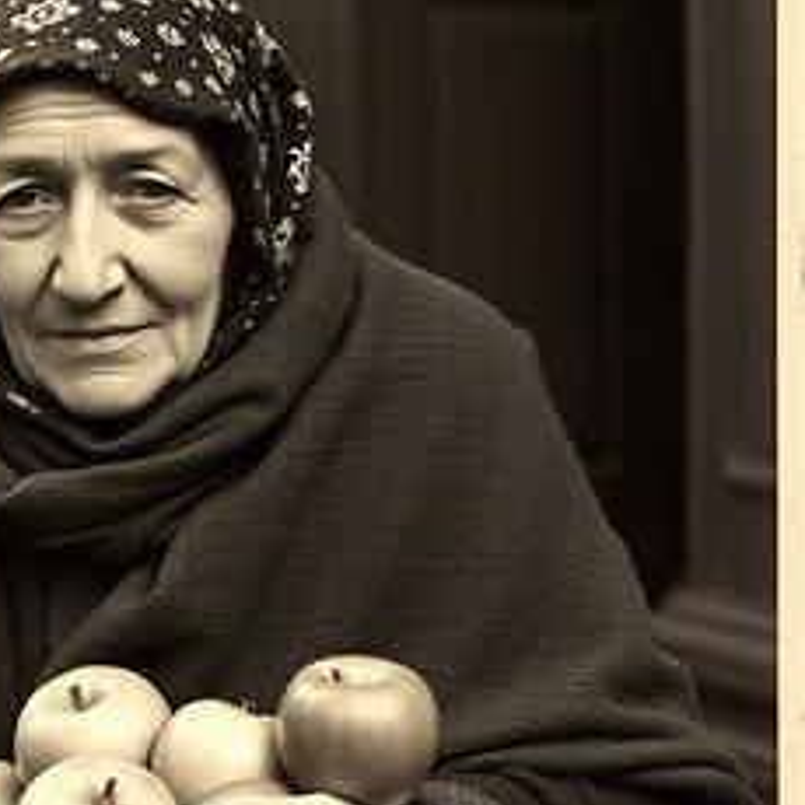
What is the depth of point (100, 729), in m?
1.808
